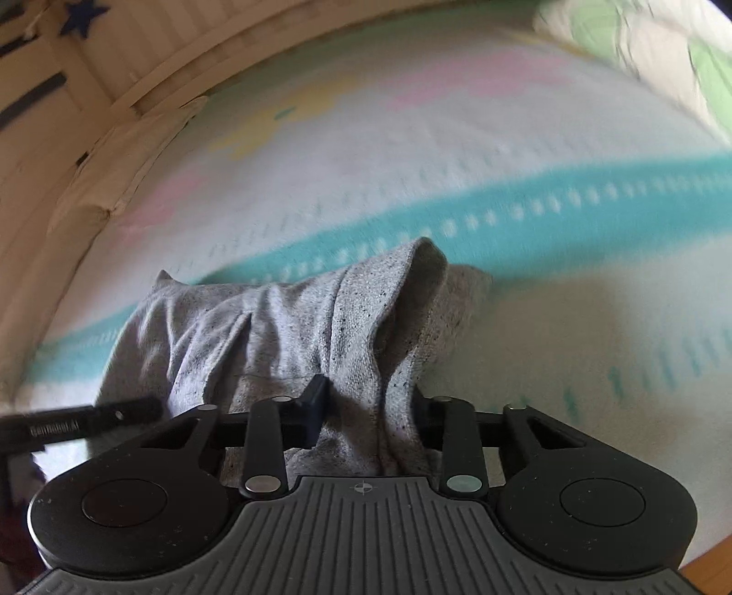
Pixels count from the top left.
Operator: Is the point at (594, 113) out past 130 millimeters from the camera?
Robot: yes
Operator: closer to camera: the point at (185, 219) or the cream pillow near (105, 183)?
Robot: point at (185, 219)
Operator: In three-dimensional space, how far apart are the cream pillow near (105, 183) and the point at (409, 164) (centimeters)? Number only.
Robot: 89.7
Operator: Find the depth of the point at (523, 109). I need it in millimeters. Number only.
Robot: 357
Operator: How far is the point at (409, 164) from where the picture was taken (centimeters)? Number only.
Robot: 34.8
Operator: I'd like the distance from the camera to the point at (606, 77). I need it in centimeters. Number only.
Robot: 34.1
